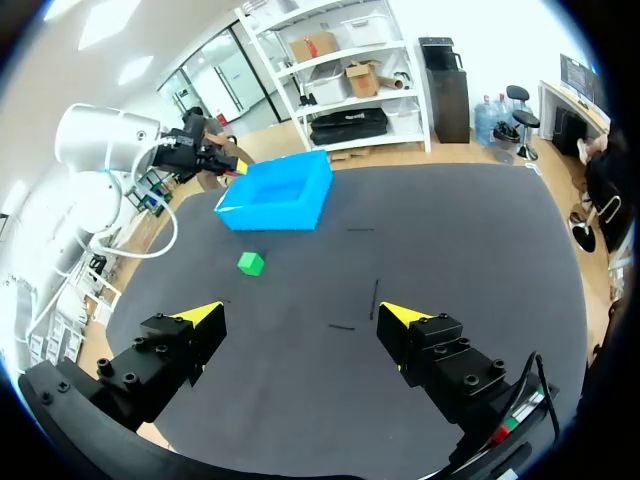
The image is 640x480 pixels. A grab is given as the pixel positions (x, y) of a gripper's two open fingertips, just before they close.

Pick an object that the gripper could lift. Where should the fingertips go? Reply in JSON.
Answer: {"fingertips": [[241, 276], [266, 255]]}

